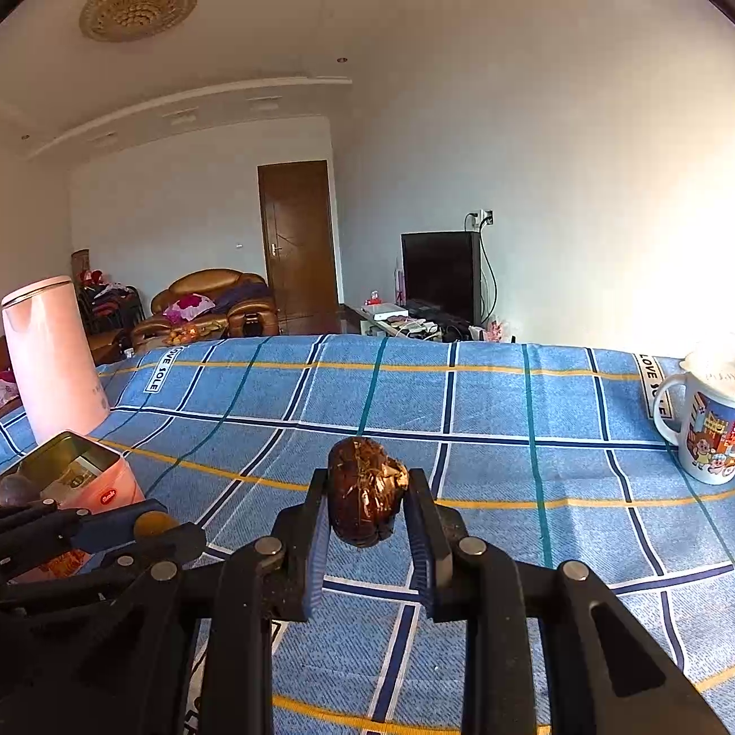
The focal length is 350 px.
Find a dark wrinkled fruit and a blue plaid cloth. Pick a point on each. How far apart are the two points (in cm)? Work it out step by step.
Dark wrinkled fruit: pixel (366, 483), depth ≈ 10.3 cm
Blue plaid cloth: pixel (541, 442), depth ≈ 27.6 cm
Gap in the image plane ≈ 15.6 cm
Depth gap = 27.6 - 10.3 = 17.3 cm
Distance = √(gap in the image plane² + depth gap²) = √(15.6² + 17.3²) = 23.3 cm
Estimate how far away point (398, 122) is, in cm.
198.3
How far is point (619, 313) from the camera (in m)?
0.93
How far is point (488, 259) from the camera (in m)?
1.55
